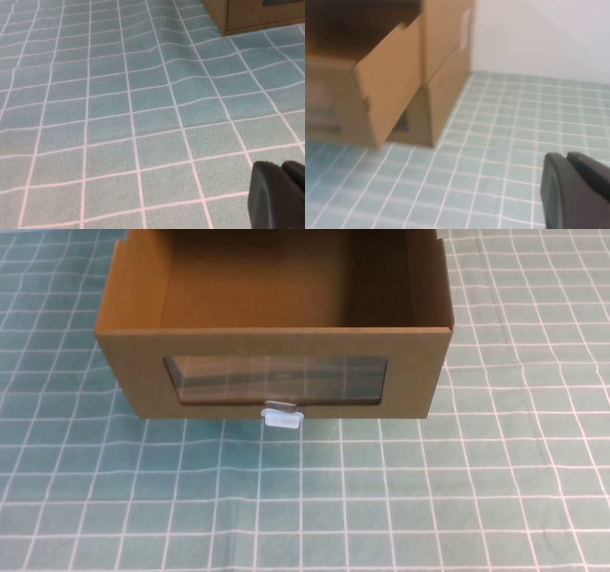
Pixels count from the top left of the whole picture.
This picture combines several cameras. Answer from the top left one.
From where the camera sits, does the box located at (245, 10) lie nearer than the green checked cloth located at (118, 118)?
no
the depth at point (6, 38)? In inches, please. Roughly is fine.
19 in
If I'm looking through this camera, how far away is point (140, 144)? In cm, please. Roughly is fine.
30 cm
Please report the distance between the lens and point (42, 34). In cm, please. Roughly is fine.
48 cm
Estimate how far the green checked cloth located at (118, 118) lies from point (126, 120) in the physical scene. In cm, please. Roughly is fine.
1 cm
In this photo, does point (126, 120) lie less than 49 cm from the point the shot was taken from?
yes
